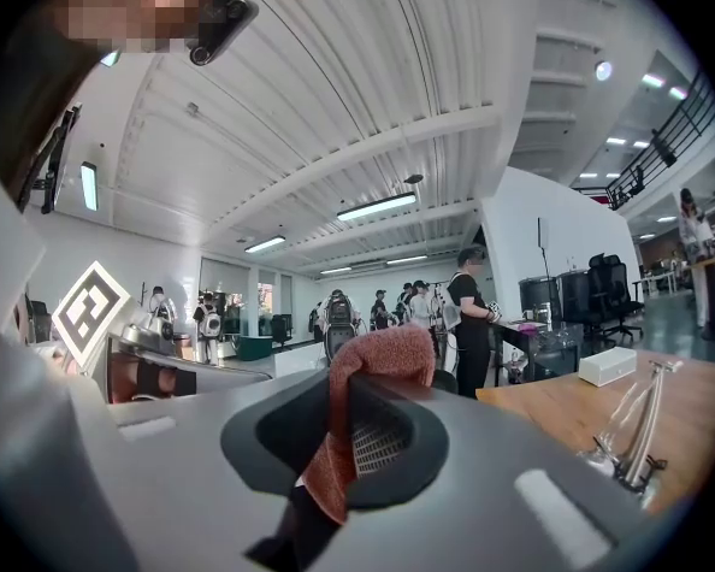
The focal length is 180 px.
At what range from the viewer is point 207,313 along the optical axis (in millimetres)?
2788

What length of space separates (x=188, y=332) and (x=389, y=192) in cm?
523.2

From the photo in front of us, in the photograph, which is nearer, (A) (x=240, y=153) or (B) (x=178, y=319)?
(A) (x=240, y=153)

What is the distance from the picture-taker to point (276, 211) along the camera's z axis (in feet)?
9.668

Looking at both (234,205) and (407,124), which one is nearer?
(407,124)

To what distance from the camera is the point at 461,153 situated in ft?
6.214

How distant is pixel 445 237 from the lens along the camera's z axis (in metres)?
4.744

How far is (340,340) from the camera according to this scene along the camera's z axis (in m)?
2.057

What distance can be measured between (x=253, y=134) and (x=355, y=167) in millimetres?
1315

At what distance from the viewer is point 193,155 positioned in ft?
4.477

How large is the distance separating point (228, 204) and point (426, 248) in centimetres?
483.5

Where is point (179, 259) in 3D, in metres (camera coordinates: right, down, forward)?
(-4.232, -0.604, 3.216)

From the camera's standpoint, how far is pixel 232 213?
2659mm

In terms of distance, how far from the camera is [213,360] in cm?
297.2

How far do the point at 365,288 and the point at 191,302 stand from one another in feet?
15.228

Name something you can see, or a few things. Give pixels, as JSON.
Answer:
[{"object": "cloth", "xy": [379, 353]}]

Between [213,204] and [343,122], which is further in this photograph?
[213,204]

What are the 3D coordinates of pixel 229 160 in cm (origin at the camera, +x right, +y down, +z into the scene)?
(-154.0, -152.2, 163.1)
